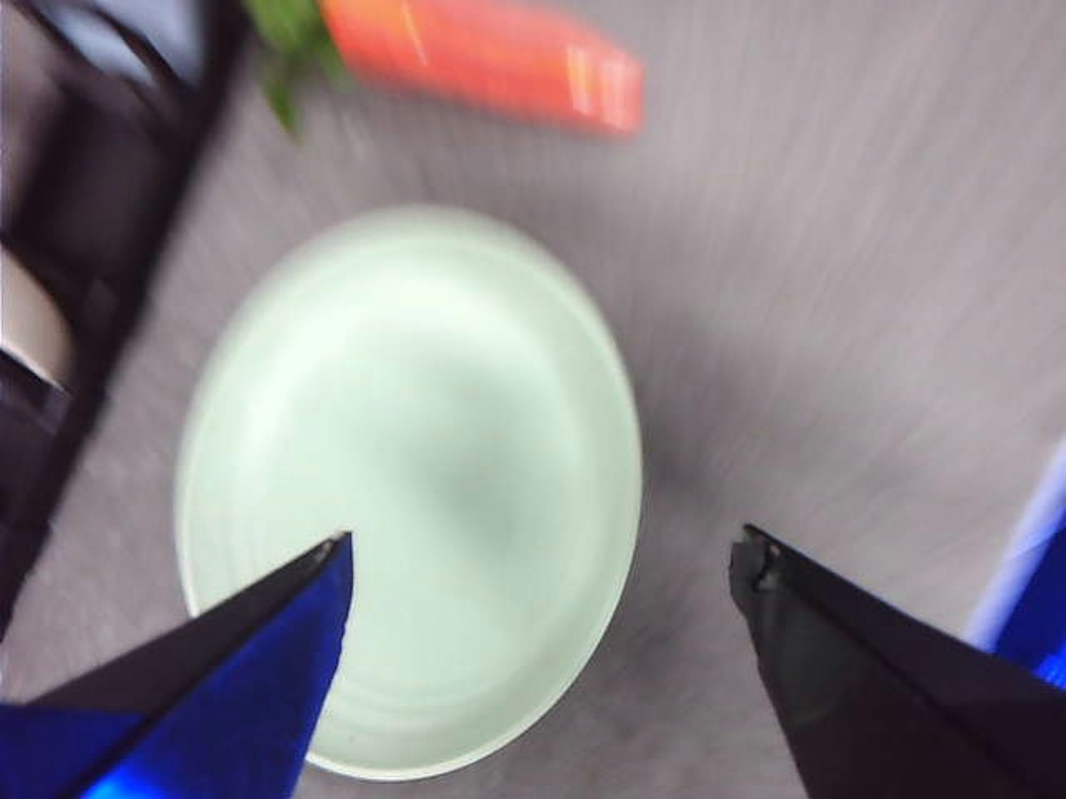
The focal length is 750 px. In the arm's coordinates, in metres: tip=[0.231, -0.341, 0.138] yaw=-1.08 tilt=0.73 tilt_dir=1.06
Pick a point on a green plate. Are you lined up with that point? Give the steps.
Green plate: at (417, 390)
Spot straight below the gripper: (722, 566)
Gap right in the picture ≈ -0.112 m
Gap up in the picture ≈ 0.069 m
Picture right, in the arm's axes = (cos(yaw), sin(yaw)) = (cos(-1.08), sin(-1.08)) = (0.471, -0.882)
Picture up, in the arm's axes = (-sin(yaw), cos(yaw)) = (0.882, 0.471)
Move = gap right · picture right + gap up · picture up = -0.112 · (0.471, -0.882) + 0.069 · (0.882, 0.471) = (0.008, 0.131) m
Goal = tip + move = (0.231, -0.341) + (0.008, 0.131) = (0.239, -0.210) m
Distance to move = √(0.008² + 0.131²) = 0.131 m
Lined up (within 0.02 m)? 0.131 ≥ 0.02, so no
